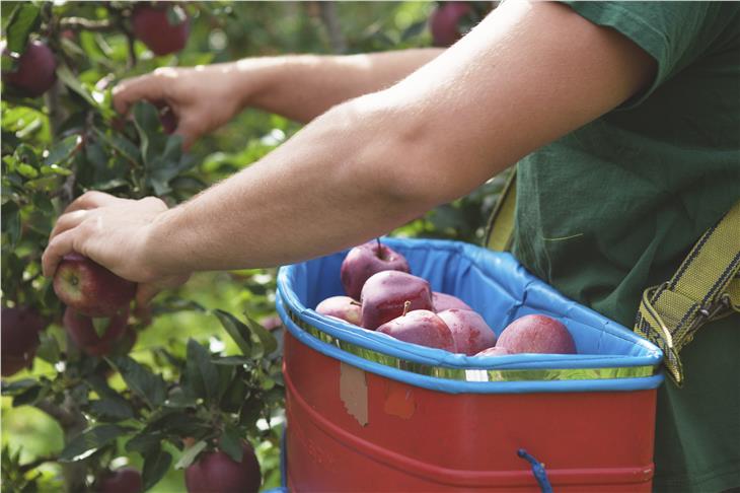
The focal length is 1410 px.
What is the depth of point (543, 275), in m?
1.462
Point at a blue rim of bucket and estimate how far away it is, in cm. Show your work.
Location: (467, 366)
Edge pixels: (288, 330), (659, 384)
Span in the image = √((659 − 288)² + (384 − 330)²) = 375 px
Actual span ≈ 31.1 cm
Depth = focal length × actual span ÷ span in the image = 1410 × 31.1 ÷ 375 = 116.9 cm
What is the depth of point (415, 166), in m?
1.196
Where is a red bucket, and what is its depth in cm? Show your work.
Location: (463, 396)
Edge pixels: (287, 380), (652, 411)
Span in the image = √((652 − 287)² + (411 − 380)²) = 366 px
Actual span ≈ 30.8 cm
Depth = focal length × actual span ÷ span in the image = 1410 × 30.8 ÷ 366 = 118.7 cm
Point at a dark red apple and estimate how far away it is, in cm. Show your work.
Location: (91, 287)
Edge pixels: (56, 273), (129, 302)
Span in the image = √((129 − 56)² + (302 − 273)²) = 79 px
Actual span ≈ 8.5 cm
Depth = focal length × actual span ÷ span in the image = 1410 × 8.5 ÷ 79 = 151.7 cm
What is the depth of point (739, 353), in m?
1.336
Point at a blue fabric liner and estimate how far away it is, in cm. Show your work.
Location: (487, 299)
Edge pixels: (280, 287), (660, 354)
Span in the image = √((660 − 280)² + (354 − 287)²) = 386 px
Actual span ≈ 39.5 cm
Depth = focal length × actual span ÷ span in the image = 1410 × 39.5 ÷ 386 = 144.3 cm
